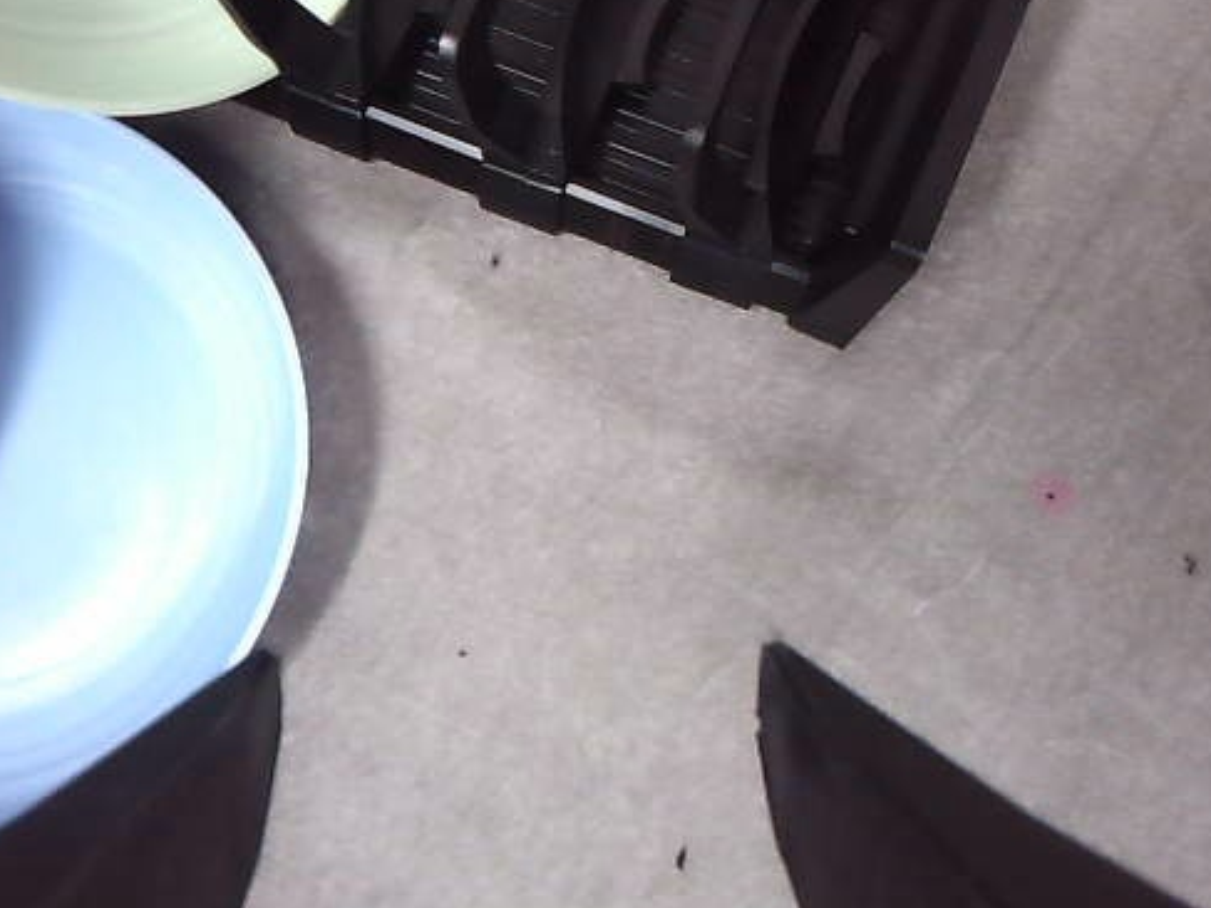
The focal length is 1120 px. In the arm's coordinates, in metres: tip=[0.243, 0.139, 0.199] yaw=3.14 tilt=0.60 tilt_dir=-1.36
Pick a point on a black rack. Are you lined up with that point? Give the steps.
Black rack: pixel (773, 132)
Where the gripper would land if it went straight down: (607, 671)
Offset right in the picture ≈ 0.045 m
Offset up in the picture ≈ 0.134 m
Picture right, in the arm's axes = (cos(yaw), sin(yaw)) = (cos(3.14), sin(3.14)) = (-1.000, 0.002)
Picture up, in the arm's axes = (-sin(yaw), cos(yaw)) = (-0.002, -1.000)
Move = offset right · picture right + offset up · picture up = 0.045 · (-1.000, 0.002) + 0.134 · (-0.002, -1.000) = (-0.045, -0.134) m
Goal = tip + move = (0.243, 0.139) + (-0.045, -0.134) = (0.198, 0.005) m
Distance to move = √((-0.045)² + (-0.134)²) = 0.141 m
Lined up (within 0.02 m)? 0.141 ≥ 0.02, so no
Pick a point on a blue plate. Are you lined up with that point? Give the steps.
Blue plate: pixel (6, 480)
Where the gripper would land if it went straight down: (607, 671)
Offset right in the picture ≈ -0.162 m
Offset up in the picture ≈ 0.049 m
Picture right, in the arm's axes = (cos(yaw), sin(yaw)) = (cos(3.14), sin(3.14)) = (-1.000, 0.002)
Picture up, in the arm's axes = (-sin(yaw), cos(yaw)) = (-0.002, -1.000)
Move = offset right · picture right + offset up · picture up = -0.162 · (-1.000, 0.002) + 0.049 · (-0.002, -1.000) = (0.162, -0.049) m
Goal = tip + move = (0.243, 0.139) + (0.162, -0.049) = (0.405, 0.090) m
Distance to move = √(0.162² + (-0.049)²) = 0.169 m
Lined up (within 0.02 m)? 0.169 ≥ 0.02, so no
